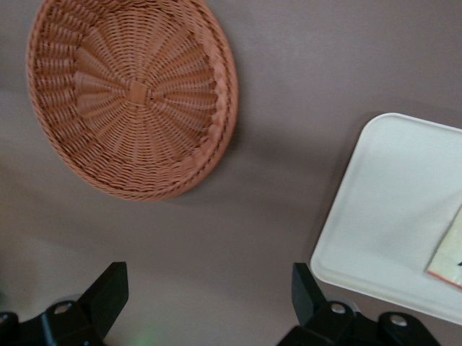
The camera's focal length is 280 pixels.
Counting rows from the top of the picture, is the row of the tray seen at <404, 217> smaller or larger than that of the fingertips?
Smaller

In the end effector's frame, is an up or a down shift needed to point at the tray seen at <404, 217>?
Down

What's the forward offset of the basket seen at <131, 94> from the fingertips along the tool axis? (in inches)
Approximately 10.3 in

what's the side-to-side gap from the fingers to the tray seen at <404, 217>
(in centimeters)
25.2 cm to the right

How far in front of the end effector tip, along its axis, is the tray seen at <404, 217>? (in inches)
Approximately 8.6 in

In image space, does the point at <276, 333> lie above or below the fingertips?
Below

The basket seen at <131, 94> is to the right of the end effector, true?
No

